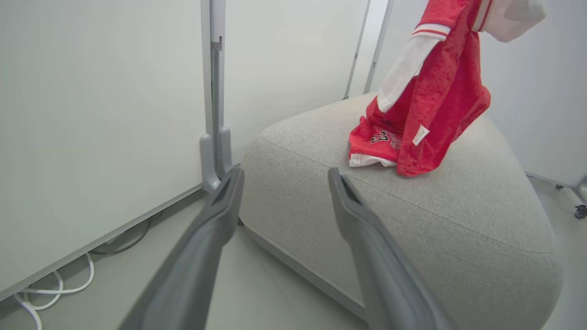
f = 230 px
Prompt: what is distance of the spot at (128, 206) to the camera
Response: 52.9 centimeters

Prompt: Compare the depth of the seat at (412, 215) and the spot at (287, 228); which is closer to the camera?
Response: the seat at (412, 215)

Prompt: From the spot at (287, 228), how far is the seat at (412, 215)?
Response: 23.3 centimeters

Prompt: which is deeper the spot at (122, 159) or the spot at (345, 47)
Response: the spot at (345, 47)

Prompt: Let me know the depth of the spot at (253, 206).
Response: 49.6 centimeters

